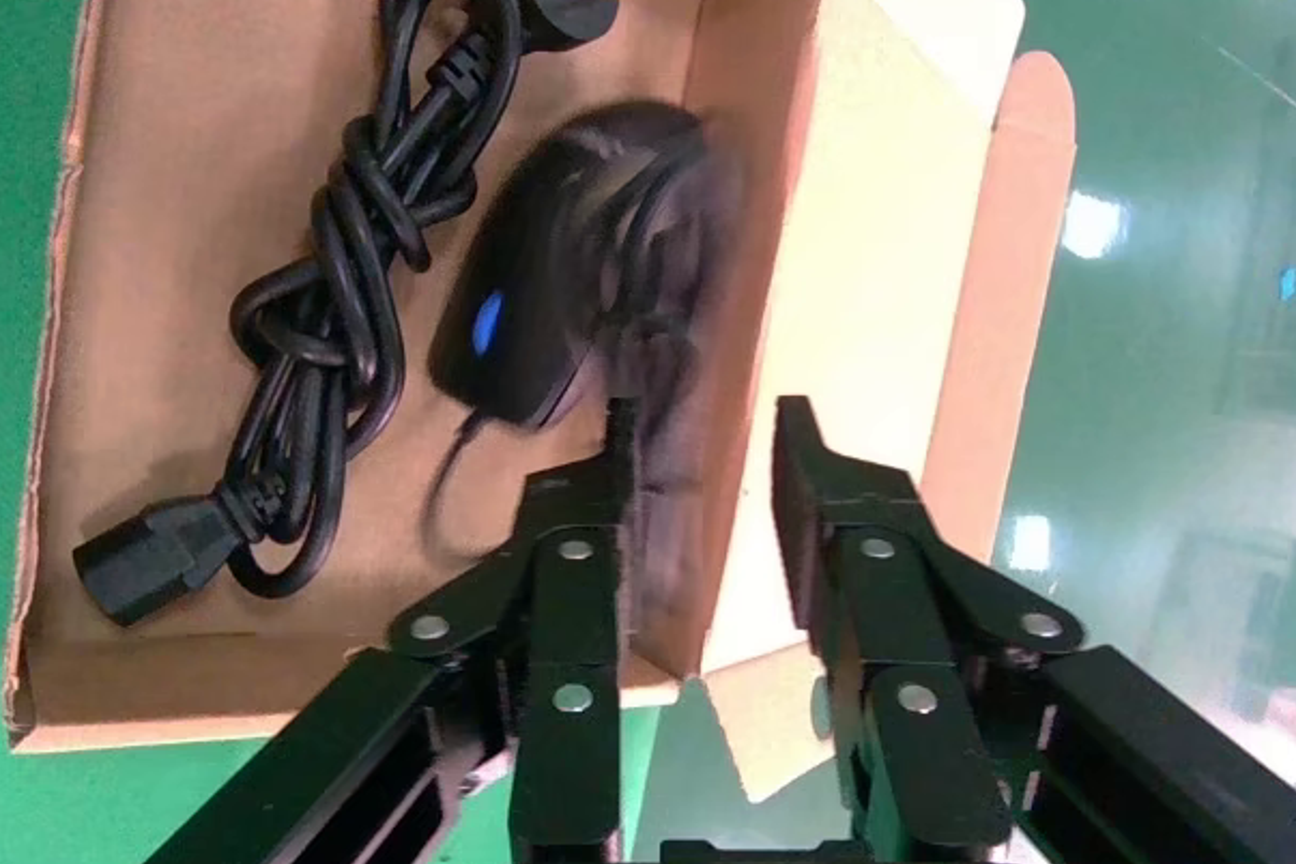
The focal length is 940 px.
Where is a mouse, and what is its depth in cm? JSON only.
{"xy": [592, 258], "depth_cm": 25.7}
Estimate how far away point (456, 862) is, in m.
0.283
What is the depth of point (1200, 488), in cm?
57.0
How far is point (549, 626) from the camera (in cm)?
9.9
